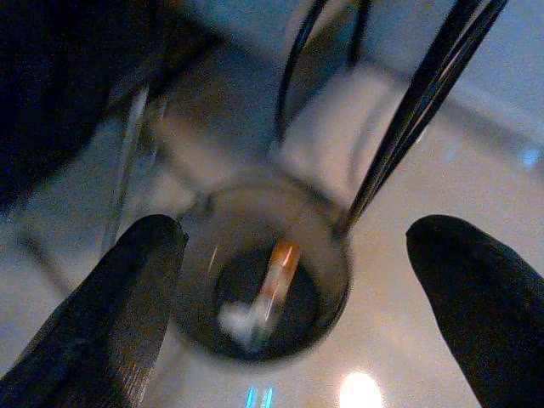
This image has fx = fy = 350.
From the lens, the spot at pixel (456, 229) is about 0.084 meters away.
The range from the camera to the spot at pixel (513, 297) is 0.063 meters.
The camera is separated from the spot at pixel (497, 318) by 0.066 meters.
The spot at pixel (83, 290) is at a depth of 0.066 meters.
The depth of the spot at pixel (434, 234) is 0.086 meters.
